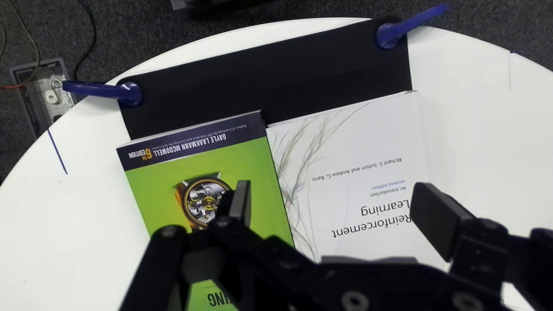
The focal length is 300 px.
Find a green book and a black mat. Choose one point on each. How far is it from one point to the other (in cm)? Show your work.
Green book: pixel (203, 166), depth ≈ 35.1 cm
Black mat: pixel (268, 82), depth ≈ 37.6 cm
Gap across the image ≈ 13.1 cm
Depth gap = 37.6 - 35.1 = 2.5 cm
Total distance = √(gap across the image² + depth gap²) = √(13.1² + 2.5²) = 13.3 cm
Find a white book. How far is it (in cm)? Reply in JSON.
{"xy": [345, 170], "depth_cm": 35.8}
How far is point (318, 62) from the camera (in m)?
0.37
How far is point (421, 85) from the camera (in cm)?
37.4
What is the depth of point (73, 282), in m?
0.45
